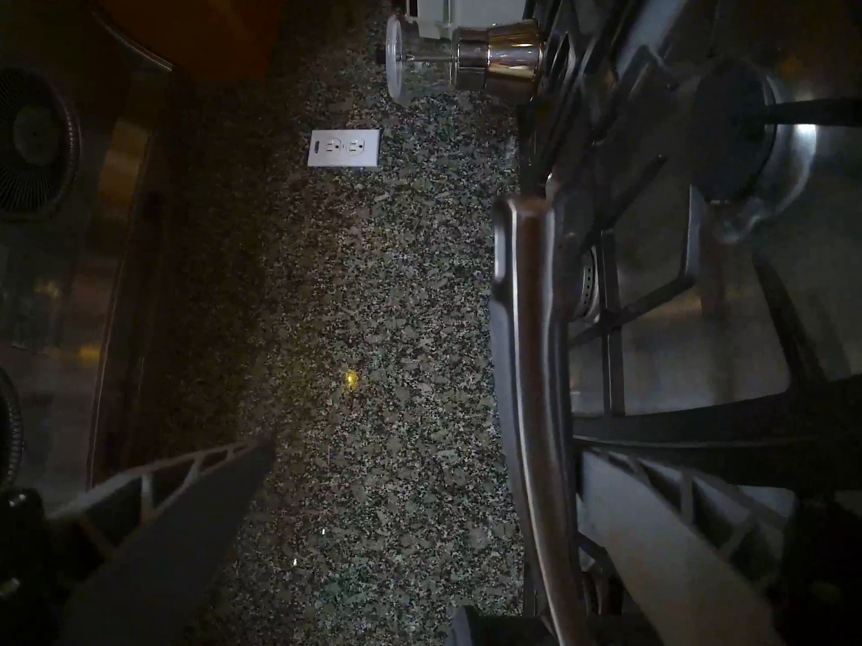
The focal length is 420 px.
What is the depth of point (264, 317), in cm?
60.6
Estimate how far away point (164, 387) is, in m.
0.588
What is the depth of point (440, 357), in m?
0.588
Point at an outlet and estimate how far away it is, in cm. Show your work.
Location: (352, 147)
Opposite edges: (309, 147), (377, 147)
Apparent size = 377 − 309 = 68 px
Actual size ≈ 11.1 cm
Distance from the camera = focal length × actual size ÷ apparent size = 420 × 11.1 ÷ 68 = 68.6 cm
